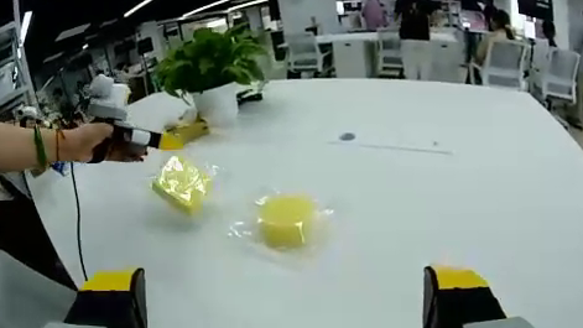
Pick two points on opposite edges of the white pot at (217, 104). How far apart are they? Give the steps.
Physical size: about 12.7 cm
Opposite edges: (199, 113), (236, 102)
Size in pixels = sqrt((236 - 199)^2 + (113 - 102)^2) = 39 px
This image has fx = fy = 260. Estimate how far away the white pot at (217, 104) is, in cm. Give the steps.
Depth = focal length * physical size / size in pixels = 260 * 12.7 / 39 = 84.7 cm
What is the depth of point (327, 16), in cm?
494.3
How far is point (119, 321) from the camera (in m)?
0.06
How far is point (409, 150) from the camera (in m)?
0.52
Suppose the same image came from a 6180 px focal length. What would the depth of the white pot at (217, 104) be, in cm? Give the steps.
Depth = focal length * physical size / size in pixels = 6180 * 12.7 / 39 = 2012.5 cm
